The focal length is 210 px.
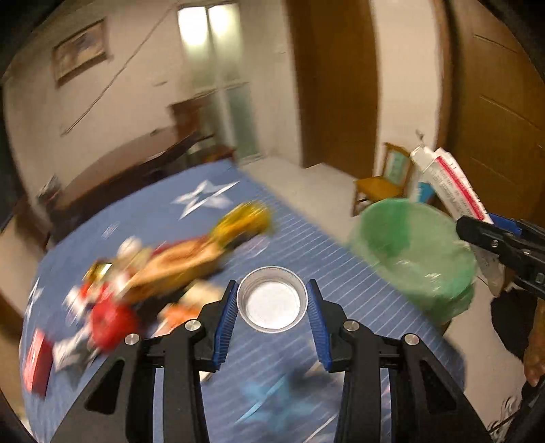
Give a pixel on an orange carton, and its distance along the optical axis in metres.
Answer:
(177, 262), 0.242 metres

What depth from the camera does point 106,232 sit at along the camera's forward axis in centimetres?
40.1

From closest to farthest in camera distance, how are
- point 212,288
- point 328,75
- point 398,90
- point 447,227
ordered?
1. point 212,288
2. point 447,227
3. point 398,90
4. point 328,75

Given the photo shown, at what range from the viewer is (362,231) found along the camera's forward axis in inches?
12.78

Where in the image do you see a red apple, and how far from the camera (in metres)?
(109,323), 0.165 metres

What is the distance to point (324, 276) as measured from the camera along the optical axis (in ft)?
0.862

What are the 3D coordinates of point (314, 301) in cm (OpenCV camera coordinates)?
(2.0, 3.3, 9.5)

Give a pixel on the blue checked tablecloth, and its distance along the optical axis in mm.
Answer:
(306, 245), 307 mm

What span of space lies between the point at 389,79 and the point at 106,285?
149.7 centimetres

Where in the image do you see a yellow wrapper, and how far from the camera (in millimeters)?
[245, 222], 319 millimeters

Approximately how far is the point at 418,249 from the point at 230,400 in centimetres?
46.6

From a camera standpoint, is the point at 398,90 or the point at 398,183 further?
the point at 398,183

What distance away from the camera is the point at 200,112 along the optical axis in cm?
163.9

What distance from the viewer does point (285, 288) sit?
0.393 ft

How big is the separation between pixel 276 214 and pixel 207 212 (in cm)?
13.8

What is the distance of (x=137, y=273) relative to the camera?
20.8 cm

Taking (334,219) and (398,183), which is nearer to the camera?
(398,183)

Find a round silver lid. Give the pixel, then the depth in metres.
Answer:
[271,299], 0.116 metres

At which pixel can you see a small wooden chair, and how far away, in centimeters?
(378, 187), 116.9 centimeters

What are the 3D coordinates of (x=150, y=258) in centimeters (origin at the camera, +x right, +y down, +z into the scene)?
(-15.4, 3.3, 23.1)

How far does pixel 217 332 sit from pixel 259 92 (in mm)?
2429

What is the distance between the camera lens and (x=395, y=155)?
3.593 feet

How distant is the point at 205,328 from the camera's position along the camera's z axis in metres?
0.076
